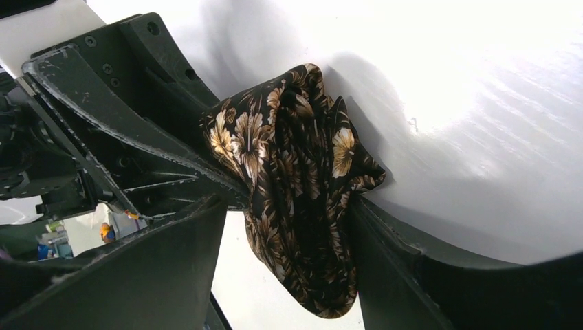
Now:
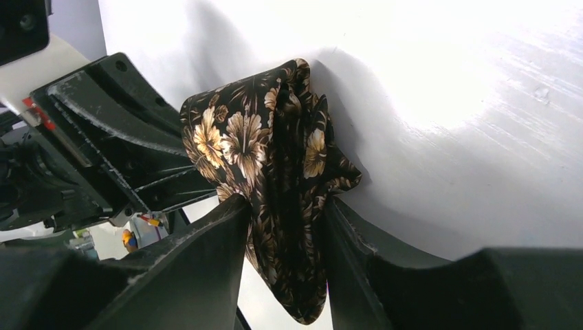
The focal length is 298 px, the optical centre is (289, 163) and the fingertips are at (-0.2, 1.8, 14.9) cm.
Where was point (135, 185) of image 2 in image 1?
[124, 185]
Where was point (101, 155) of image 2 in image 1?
[86, 148]
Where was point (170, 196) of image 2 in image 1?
[165, 199]
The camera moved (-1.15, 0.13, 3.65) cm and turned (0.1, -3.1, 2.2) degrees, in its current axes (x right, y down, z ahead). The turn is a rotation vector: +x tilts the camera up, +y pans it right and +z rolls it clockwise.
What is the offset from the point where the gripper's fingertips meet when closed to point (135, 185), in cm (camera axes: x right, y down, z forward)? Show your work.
Same point in image 1: (124, 185)
Lens distortion: small
Corrected for the turn = (124, 185) rotated by (-0.1, 3.1, -2.2) degrees = (145, 191)
Parallax in x = 145 − 135 = 10 px
Pixels from centre = 145 − 289 = -144 px
Depth = (focal length × move right − pixels from centre × move ahead) ÷ parallax = (298 × (-1.15) − (-144) × 3.65) ÷ 10 = (-342.7 − (-525.6)) ÷ 10 = 182.9 ÷ 10 = 18.3 cm
Right of the camera = (x − centre x) × depth ÷ focal length = (135 − 289) × 18.3 ÷ 298 = -9.5 cm
Down from the camera = (y − centre y) × depth ÷ focal length = (185 − 163) × 18.3 ÷ 298 = 1.4 cm
From the fingertips = (right, down, depth) − fingertips = (-9.5, 1.4, 18.3) − (-0.2, 1.8, 14.9) = (-9.3, -0.4, 3.4) cm
Between the fingers? no
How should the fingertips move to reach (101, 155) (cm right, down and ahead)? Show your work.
Same point in image 1: (86, 148)
Lens distortion: small
Corrected for the turn = (86, 148) rotated by (-0.1, 3.1, -2.2) degrees = (108, 156)
Parallax in x = 108 − 101 = 7 px, too small to triangulate
Estimated depth ≈ 18.0 cm
Right of the camera = (x − centre x) × depth ÷ focal length = (101 − 289) × 18.0 ÷ 298 = -11.4 cm
Down from the camera = (y − centre y) × depth ÷ focal length = (155 − 163) × 18.0 ÷ 298 = -0.5 cm
From the fingertips = (right, down, depth) − fingertips = (-11.4, -0.5, 18.0) − (-0.2, 1.8, 14.9) = (-11.2, -2.3, 3.1) cm
Between the fingers? no
